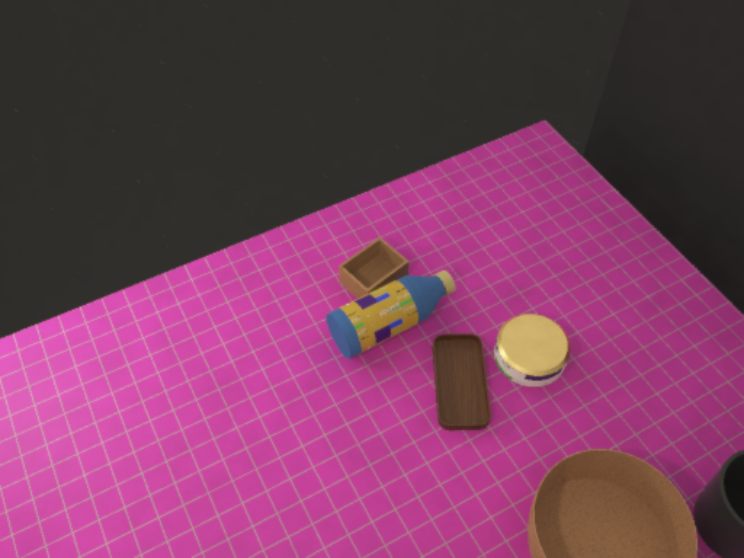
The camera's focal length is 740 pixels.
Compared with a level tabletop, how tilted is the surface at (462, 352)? 0 degrees
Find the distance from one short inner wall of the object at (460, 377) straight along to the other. 11.7 cm
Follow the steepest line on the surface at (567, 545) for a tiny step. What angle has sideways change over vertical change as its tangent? 90 degrees
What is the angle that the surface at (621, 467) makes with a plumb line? 4 degrees
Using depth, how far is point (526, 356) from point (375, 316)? 18.0 cm
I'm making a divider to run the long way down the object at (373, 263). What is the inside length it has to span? 6.4 cm
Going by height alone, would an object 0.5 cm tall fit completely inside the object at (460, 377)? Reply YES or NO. YES
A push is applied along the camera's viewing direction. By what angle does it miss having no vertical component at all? 53 degrees
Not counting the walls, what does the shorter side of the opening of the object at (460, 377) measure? 5.5 cm
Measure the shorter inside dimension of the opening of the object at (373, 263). 4.8 cm
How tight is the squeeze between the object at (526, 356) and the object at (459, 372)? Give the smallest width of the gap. 1.4 cm
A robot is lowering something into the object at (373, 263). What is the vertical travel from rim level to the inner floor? 3.1 cm
